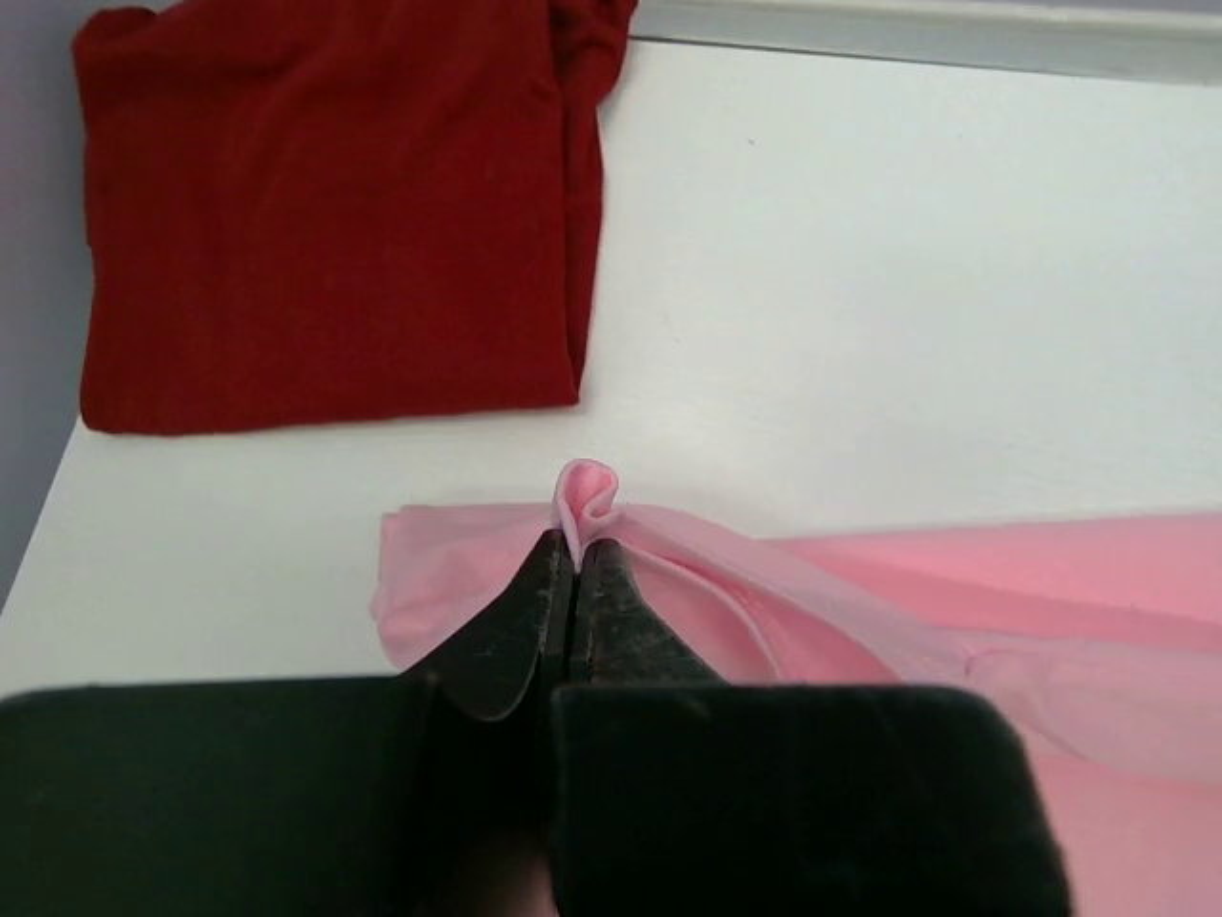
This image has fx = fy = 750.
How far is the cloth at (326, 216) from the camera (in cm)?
36.5
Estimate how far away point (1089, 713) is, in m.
0.253
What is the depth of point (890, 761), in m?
0.032
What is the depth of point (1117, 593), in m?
0.263
